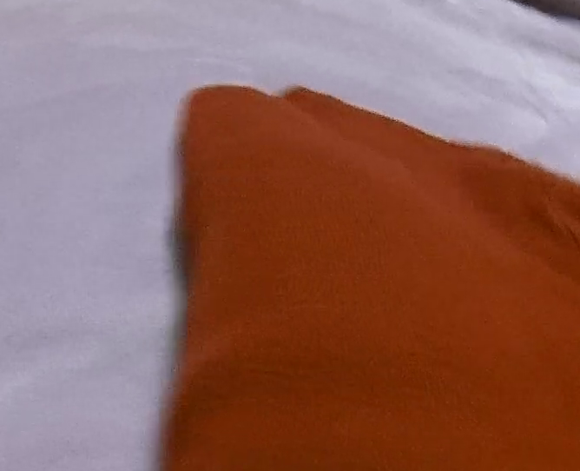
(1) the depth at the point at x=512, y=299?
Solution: It's 0.158 m away.
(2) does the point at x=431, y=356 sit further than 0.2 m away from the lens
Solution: No
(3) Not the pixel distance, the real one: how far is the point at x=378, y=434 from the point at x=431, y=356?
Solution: About 0.023 m apart.
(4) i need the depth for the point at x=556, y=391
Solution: About 0.134 m.
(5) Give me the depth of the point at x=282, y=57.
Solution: Estimated at 0.410 m.
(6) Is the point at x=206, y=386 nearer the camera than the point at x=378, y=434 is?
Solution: No
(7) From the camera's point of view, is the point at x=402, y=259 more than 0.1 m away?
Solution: Yes
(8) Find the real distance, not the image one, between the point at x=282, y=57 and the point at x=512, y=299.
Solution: 0.290 m
